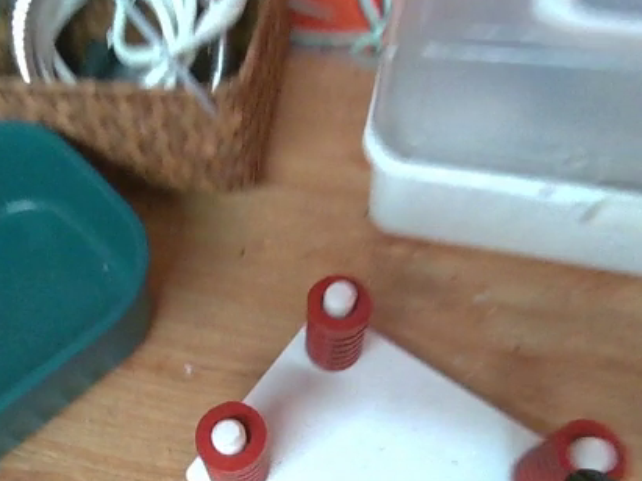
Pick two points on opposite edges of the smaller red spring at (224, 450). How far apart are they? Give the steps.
Real size: about 2.8 cm
Opposite edges: (199, 453), (268, 446)
Size in pixels = sqrt((268 - 199)^2 + (453 - 446)^2) = 69 px
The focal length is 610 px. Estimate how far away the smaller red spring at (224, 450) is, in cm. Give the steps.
Distance = focal length * real size / size in pixels = 610 * 2.8 / 69 = 24.8 cm
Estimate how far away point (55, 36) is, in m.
0.369
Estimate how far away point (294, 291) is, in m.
0.359
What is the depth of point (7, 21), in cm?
35.0
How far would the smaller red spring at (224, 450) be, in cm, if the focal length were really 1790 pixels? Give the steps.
Distance = focal length * real size / size in pixels = 1790 * 2.8 / 69 = 72.6 cm
